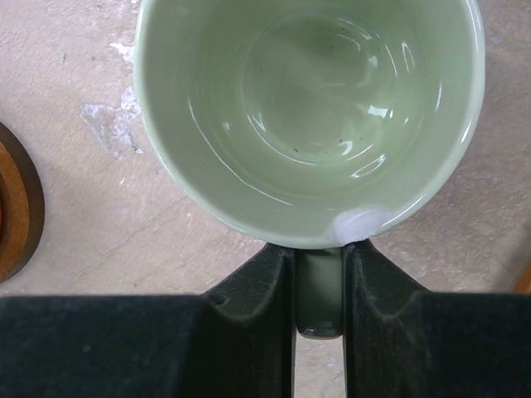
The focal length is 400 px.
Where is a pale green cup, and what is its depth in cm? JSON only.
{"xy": [309, 54], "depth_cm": 17.6}
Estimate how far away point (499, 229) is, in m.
0.208
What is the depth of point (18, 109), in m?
0.205
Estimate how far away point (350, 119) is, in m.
0.182
